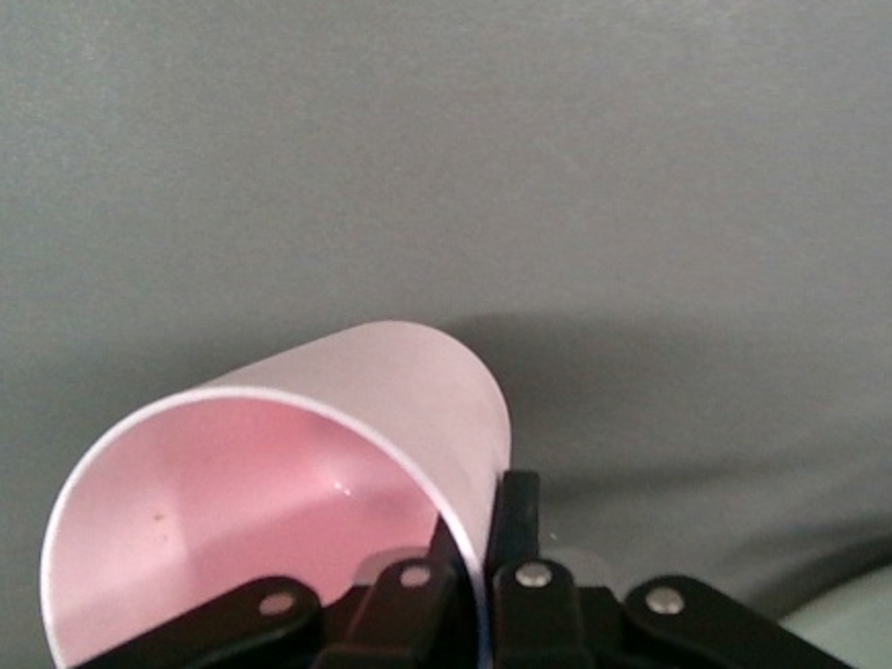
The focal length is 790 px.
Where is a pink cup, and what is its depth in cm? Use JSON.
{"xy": [311, 467], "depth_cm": 20.8}
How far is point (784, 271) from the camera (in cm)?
22.1
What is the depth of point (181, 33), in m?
0.21
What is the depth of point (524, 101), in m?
0.22
